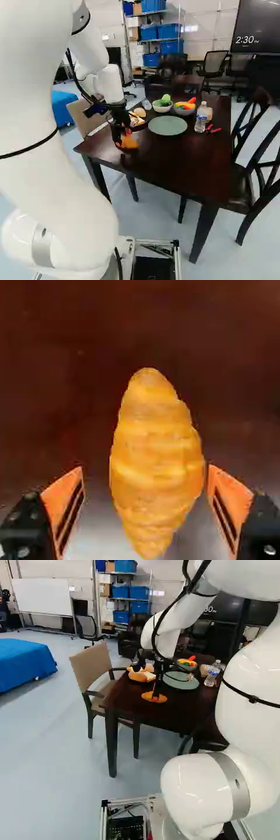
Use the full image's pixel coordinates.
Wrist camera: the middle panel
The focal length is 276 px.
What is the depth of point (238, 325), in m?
0.197
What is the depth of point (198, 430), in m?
0.218
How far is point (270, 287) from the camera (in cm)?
19.1
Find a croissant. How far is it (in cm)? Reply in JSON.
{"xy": [158, 457], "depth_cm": 17.3}
